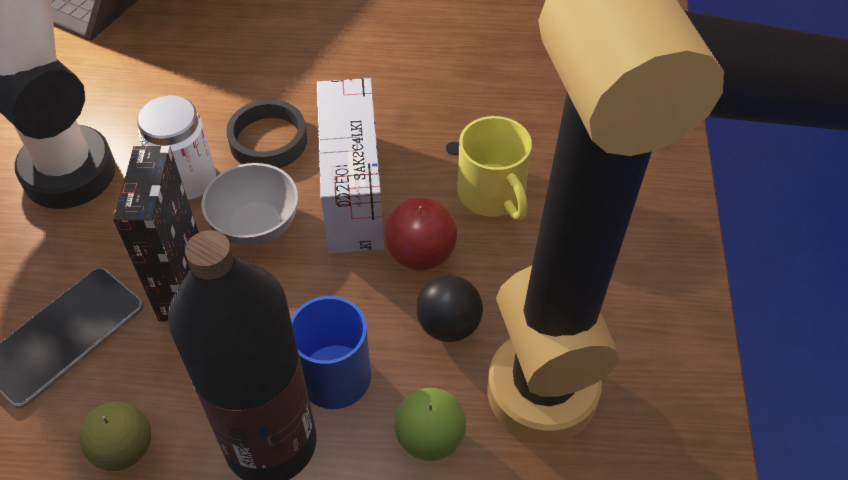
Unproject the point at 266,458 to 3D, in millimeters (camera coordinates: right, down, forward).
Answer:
(-137, 190, 801)

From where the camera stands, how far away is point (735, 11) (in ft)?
7.320

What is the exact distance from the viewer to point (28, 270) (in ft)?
3.253

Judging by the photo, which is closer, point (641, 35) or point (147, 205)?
point (641, 35)

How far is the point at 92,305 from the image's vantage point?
3.134ft

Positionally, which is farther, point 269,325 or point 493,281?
point 493,281

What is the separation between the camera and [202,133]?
0.998 metres

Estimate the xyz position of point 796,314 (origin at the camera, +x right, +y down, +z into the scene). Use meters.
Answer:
(0.694, 0.139, 1.721)

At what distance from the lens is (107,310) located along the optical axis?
0.952 m

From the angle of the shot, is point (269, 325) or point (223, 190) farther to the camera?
point (223, 190)

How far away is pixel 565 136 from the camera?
0.595m

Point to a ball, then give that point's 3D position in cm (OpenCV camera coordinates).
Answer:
(449, 308), at (2.5, 6.6, 88.9)

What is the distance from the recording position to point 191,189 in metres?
1.030

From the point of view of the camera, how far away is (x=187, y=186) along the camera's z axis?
102.4cm

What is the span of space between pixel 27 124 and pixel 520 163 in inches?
19.85

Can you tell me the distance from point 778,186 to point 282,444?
4.692 feet

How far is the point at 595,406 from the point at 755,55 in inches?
15.87

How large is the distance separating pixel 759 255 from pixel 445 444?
3.857 feet

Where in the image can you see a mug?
(497, 151)
